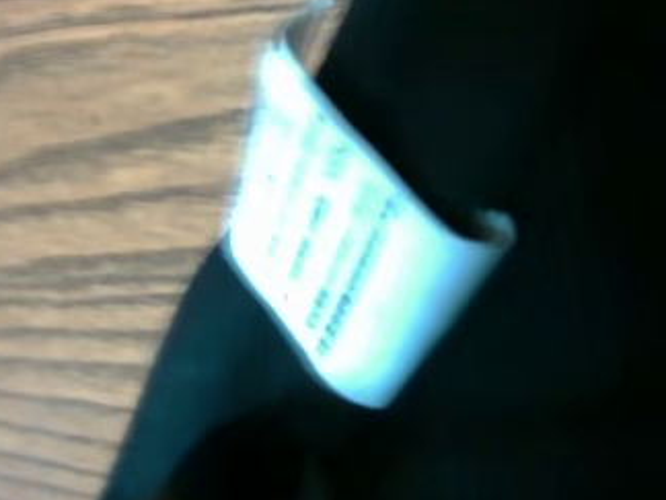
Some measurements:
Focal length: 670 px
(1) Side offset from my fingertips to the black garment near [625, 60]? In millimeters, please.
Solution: right by 41
